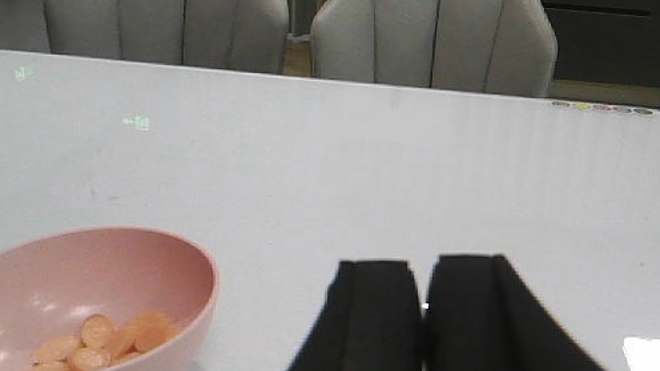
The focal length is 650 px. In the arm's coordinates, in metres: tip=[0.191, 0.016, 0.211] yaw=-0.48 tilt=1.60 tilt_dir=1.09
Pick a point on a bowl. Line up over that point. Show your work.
Bowl: at (48, 283)
Spot straight below the gripper: (424, 307)
Gap right in the image ≈ -0.199 m
Gap up in the image ≈ 0.216 m
Image right, in the arm's axes = (cos(yaw), sin(yaw)) = (cos(-0.48), sin(-0.48)) = (0.887, -0.462)
Image up, in the arm's axes = (-sin(yaw), cos(yaw)) = (0.462, 0.887)
Move = gap right × image right + gap up × image up = -0.199 × (0.887, -0.462) + 0.216 × (0.462, 0.887) = (-0.077, 0.284) m
Goal = tip + move = (0.191, 0.016) + (-0.077, 0.284) = (0.114, 0.300) m
Length of the move = √((-0.077)² + 0.284²) = 0.294 m
Lined up to begin with (within 0.02 m)? 0.294 ≥ 0.02, so no
